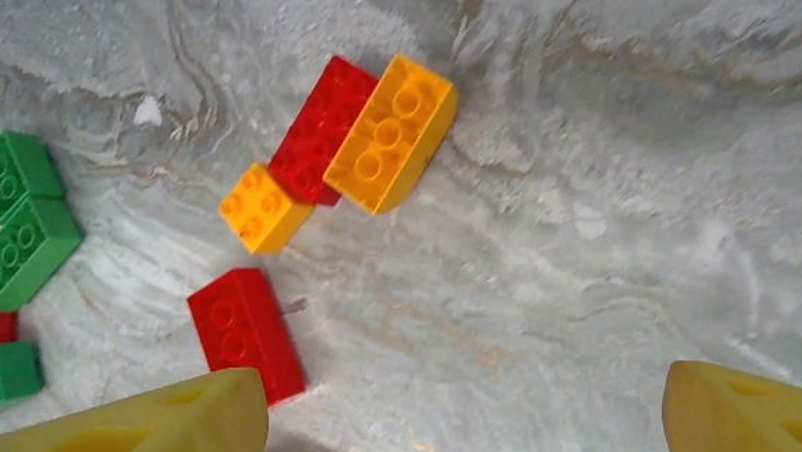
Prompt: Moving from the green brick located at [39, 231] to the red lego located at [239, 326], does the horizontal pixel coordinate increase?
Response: Yes

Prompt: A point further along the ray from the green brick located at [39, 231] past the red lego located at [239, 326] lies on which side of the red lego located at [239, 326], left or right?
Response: Right

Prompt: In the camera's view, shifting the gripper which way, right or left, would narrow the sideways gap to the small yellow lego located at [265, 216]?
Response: Left

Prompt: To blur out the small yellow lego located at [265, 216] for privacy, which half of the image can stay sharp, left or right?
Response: Right

